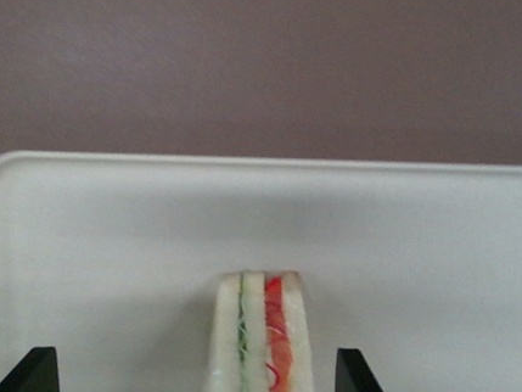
Camera distance of the sandwich at pixel x=260, y=381 (centimeters)? 24.6 centimetres
For this image, determine the depth of pixel x=144, y=29. [centimeters] 25.8 centimetres
In this picture, how far from the camera is pixel x=336, y=32 (centimeters)? 27.1 centimetres
Where along the depth axis is pixel x=318, y=172, counting from the camera (centimeters)? 28.1 centimetres
Work out how far pixel x=107, y=278 is from the camera's viewpoint. [centimeters] 27.3 centimetres
Let me know the depth of pixel x=293, y=75. [centimeters] 27.2 centimetres
Report the point-to-point distance between pixel x=107, y=278 and the sandwich at pixel x=260, y=381. [centimeters] 10.6 centimetres
